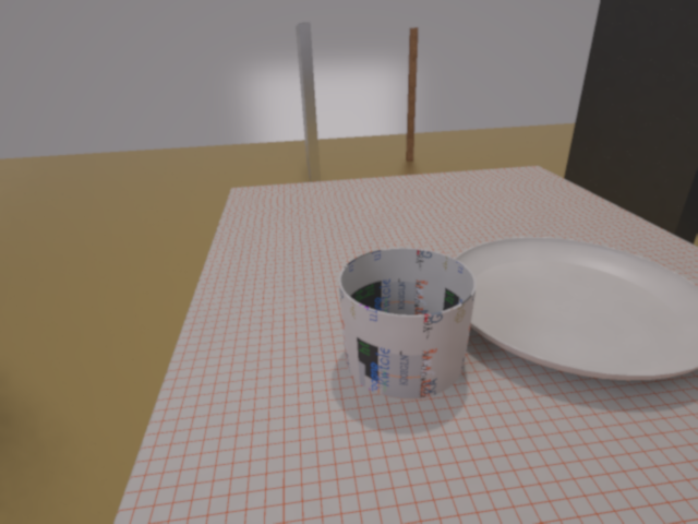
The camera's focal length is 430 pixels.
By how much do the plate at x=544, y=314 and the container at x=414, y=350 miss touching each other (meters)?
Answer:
0.006
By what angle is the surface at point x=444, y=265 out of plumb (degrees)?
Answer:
1
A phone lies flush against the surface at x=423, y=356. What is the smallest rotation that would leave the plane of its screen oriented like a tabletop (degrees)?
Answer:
88
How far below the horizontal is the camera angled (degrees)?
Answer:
28
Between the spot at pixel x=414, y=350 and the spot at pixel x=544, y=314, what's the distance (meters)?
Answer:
0.164
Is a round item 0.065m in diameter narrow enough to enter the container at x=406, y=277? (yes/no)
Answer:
yes
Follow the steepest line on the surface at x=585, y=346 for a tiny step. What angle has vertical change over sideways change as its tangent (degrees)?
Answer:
0
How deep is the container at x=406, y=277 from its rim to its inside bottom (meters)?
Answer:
0.070
